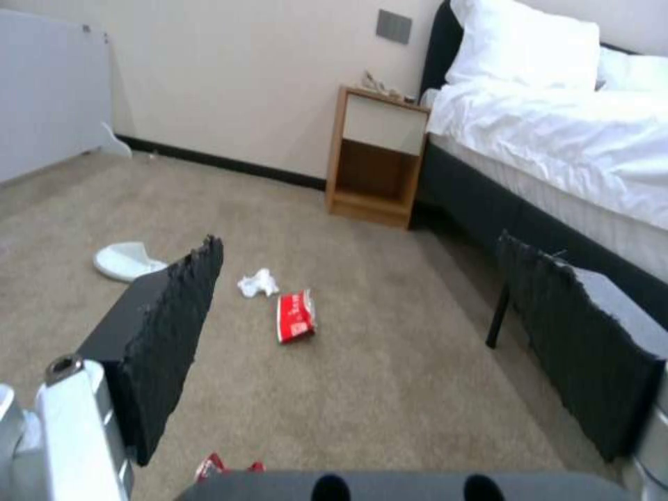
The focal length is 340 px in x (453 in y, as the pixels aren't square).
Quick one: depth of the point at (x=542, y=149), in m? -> Approx. 0.834 metres.
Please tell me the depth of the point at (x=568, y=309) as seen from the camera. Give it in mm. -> Approx. 94 millimetres.
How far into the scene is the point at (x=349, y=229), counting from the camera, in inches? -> Approx. 59.1 inches.
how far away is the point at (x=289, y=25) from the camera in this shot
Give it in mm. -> Approx. 1669 millimetres.
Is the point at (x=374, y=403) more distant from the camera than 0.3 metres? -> Yes.
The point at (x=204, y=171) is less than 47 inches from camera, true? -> No.
